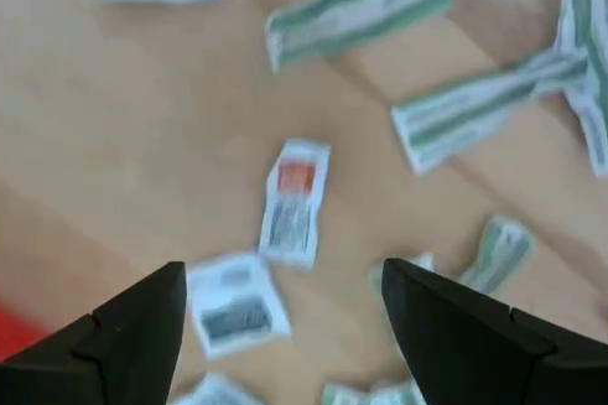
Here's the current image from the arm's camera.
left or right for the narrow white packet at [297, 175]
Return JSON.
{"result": "right"}
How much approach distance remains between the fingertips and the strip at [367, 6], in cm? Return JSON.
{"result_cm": 9.4}
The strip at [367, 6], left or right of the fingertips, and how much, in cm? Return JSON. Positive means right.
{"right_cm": 4.2}
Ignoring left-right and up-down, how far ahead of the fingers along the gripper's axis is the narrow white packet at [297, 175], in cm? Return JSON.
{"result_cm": 9.4}
